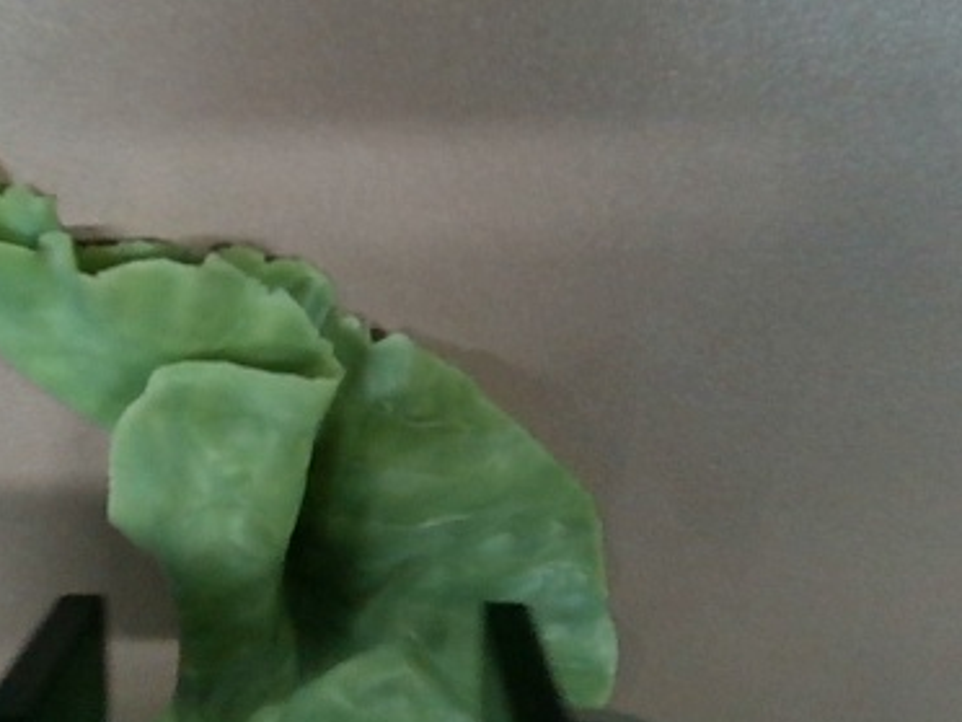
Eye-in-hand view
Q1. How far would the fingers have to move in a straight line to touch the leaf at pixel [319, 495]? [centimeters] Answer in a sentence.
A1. The distance from the fingertips to the leaf at pixel [319, 495] is 3 centimeters.

